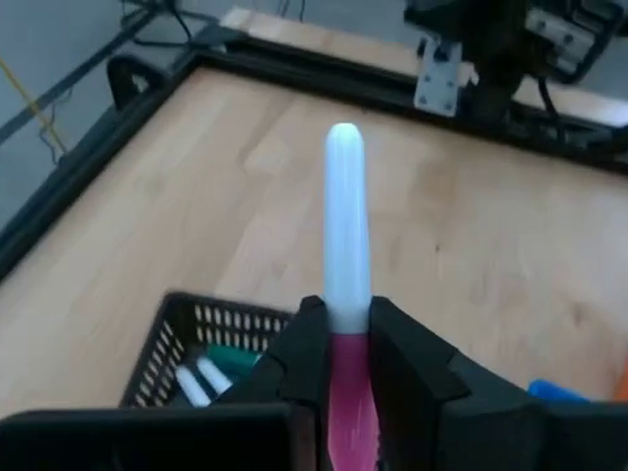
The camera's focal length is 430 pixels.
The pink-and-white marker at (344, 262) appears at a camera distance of 10.4 centimetres.
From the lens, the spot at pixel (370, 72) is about 57.9 centimetres away.
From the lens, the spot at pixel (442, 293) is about 37.6 centimetres away.
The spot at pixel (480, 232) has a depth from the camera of 42.9 centimetres.
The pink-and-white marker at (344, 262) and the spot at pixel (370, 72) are 53.2 centimetres apart.
